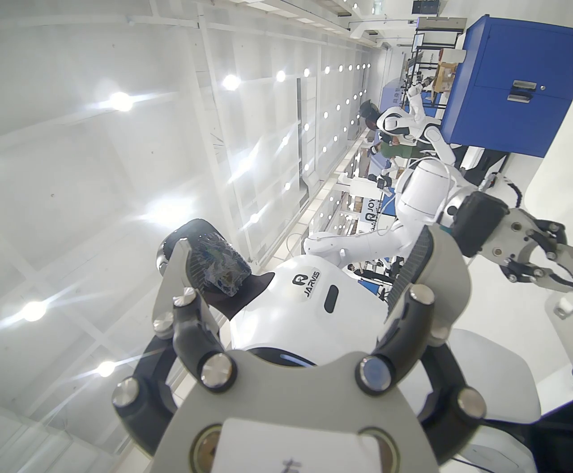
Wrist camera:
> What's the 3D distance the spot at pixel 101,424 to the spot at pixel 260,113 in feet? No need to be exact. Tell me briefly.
The distance is about 21 feet.
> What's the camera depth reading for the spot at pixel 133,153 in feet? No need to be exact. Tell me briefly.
The depth is 10 feet.
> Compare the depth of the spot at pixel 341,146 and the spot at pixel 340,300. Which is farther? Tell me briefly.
The spot at pixel 341,146 is farther.
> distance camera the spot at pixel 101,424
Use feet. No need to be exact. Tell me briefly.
Looks like 10 feet.
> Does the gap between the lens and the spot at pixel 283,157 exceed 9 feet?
yes
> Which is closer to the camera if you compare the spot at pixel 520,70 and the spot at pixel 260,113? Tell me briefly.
The spot at pixel 520,70, it seems.
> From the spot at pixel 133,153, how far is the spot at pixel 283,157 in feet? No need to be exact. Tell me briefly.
Close to 12 feet.
